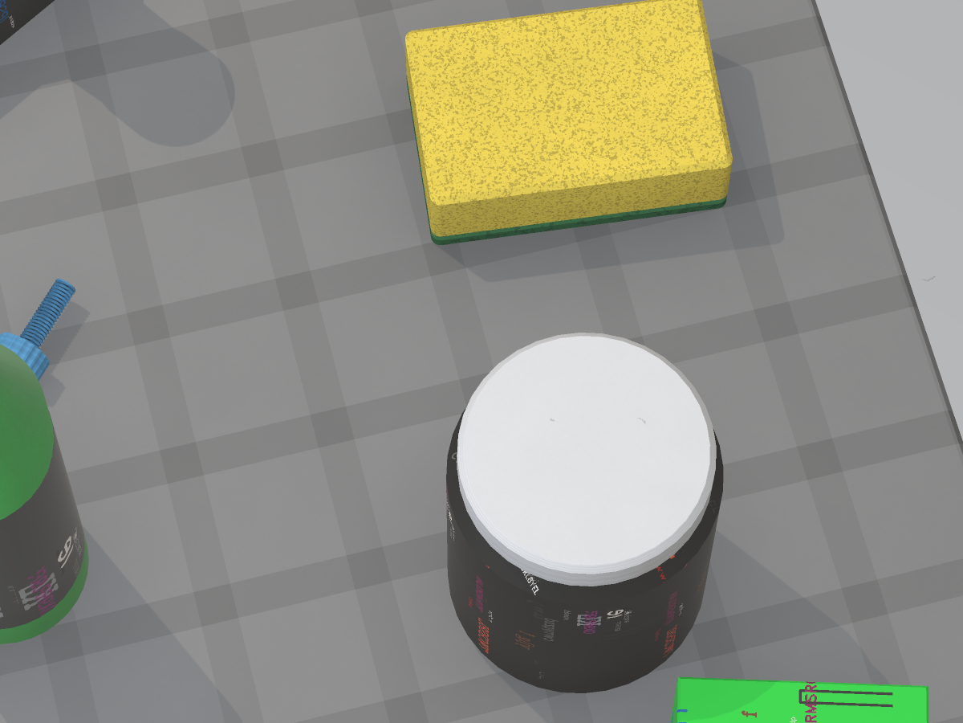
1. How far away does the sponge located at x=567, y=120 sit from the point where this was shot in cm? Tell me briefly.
119.3 cm, roughly.
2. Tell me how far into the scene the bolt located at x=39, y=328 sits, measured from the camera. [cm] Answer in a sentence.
That's 118.7 cm.
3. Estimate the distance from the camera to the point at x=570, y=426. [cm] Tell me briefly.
106.5 cm.
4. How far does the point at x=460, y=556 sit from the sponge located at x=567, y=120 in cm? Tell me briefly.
Around 17.6 cm, point to point.
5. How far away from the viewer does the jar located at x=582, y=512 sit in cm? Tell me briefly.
Roughly 105.4 cm from the viewpoint.
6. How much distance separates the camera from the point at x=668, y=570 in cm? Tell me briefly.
106.6 cm from the camera.
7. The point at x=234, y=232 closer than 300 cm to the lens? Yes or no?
Yes
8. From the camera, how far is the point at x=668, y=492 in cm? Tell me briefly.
Maybe 105.6 cm.
